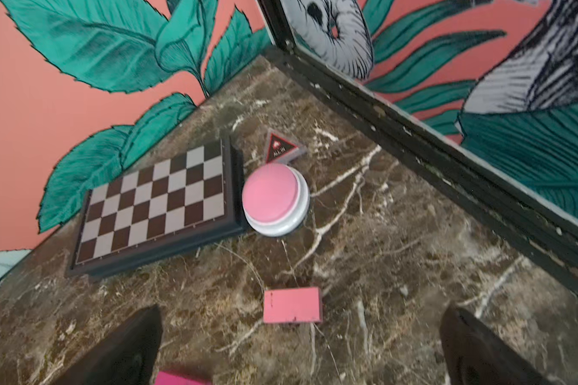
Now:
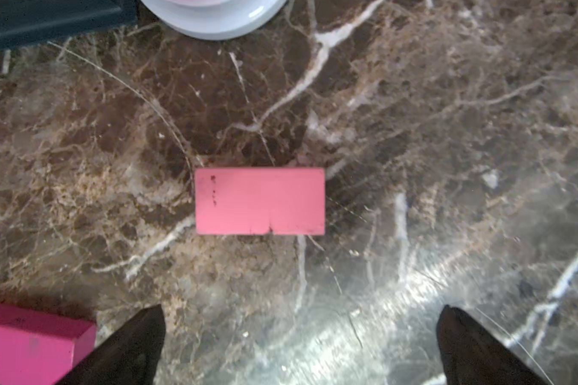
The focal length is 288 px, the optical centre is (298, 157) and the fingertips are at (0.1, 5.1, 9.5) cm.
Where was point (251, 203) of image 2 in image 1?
[287, 305]
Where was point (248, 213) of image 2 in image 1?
[286, 310]
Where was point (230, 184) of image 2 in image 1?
[278, 296]
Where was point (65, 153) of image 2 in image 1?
[212, 290]
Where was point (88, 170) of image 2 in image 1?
[220, 297]
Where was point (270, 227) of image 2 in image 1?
[295, 316]
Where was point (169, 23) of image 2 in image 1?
[259, 231]
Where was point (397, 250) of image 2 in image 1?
[362, 334]
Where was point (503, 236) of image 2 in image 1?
[418, 323]
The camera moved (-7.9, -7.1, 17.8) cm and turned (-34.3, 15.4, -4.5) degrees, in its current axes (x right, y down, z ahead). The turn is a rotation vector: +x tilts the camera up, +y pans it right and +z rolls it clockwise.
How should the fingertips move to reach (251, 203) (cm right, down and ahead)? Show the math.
Same point in image 1: (287, 305)
Lens distortion: small, but non-square pixels can throw off triangulation
Estimated depth ≈ 13.4 cm
Right of the camera = (x − centre x) × depth ÷ focal length = (251 − 298) × 13.4 ÷ 288 = -2.2 cm
Down from the camera = (y − centre y) × depth ÷ focal length = (203 − 157) × 13.4 ÷ 288 = 2.1 cm
Offset = (right, down, depth) − fingertips = (-2.2, 2.1, 13.4) − (0.1, 5.1, 9.5) = (-2.3, -3.0, 3.9) cm
Between the fingers? no
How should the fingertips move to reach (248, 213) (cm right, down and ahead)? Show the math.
Same point in image 1: (286, 310)
Lens distortion: small, but non-square pixels can throw off triangulation
Estimated depth ≈ 13.4 cm
Right of the camera = (x − centre x) × depth ÷ focal length = (248 − 298) × 13.4 ÷ 288 = -2.3 cm
Down from the camera = (y − centre y) × depth ÷ focal length = (213 − 157) × 13.4 ÷ 288 = 2.6 cm
Offset = (right, down, depth) − fingertips = (-2.3, 2.6, 13.4) − (0.1, 5.1, 9.5) = (-2.4, -2.5, 3.9) cm
Between the fingers? no
